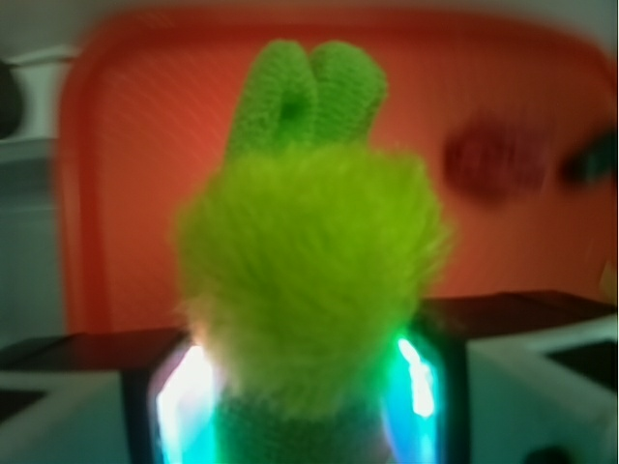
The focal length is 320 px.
Q: How much distance separates the camera from the surface at (438, 186)?
A: 193 millimetres
Q: What's the camera's distance to the surface at (167, 72)?
A: 175 millimetres
Q: Need depth of the surface at (68, 134) from the camera.
A: 161 millimetres
